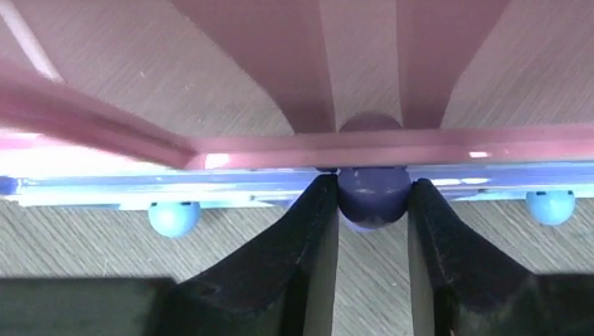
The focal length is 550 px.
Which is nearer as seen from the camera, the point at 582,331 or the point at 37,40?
the point at 582,331

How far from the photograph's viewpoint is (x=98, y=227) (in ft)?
0.878

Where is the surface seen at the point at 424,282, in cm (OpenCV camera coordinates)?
(2.5, 2.2, 10.5)

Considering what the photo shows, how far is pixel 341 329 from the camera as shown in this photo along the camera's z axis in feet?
0.827

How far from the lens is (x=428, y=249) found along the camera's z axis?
96 mm

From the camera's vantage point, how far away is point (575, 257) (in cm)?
24.3

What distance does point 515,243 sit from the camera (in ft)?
0.810

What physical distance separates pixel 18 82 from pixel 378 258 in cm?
21.1

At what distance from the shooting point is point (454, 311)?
0.064 m

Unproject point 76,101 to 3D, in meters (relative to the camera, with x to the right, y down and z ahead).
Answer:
(-0.025, -0.008, 0.067)

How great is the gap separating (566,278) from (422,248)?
73 millimetres

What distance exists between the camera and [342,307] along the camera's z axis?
253 mm

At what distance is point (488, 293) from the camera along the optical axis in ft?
0.231

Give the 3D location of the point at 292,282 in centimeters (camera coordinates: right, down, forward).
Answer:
(0.0, 1.6, 8.1)

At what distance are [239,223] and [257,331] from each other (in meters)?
0.203

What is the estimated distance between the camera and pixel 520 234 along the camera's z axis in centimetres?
24.7

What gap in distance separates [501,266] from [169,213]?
151mm

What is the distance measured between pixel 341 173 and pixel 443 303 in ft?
0.203

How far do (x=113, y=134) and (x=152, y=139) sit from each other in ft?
0.034

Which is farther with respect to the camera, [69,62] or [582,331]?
[69,62]
